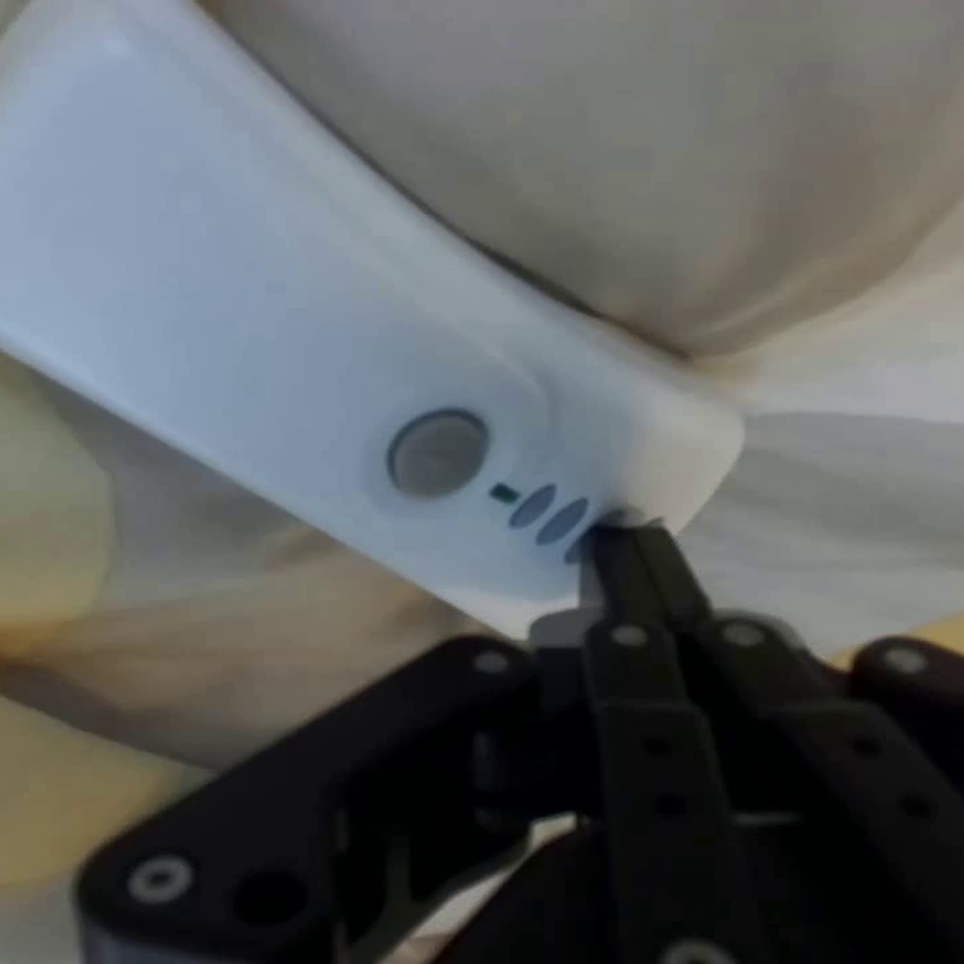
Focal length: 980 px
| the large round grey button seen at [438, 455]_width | 1.5 centimetres. |
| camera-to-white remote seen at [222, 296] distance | 11.3 centimetres. |
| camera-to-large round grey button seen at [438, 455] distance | 13.3 centimetres. |
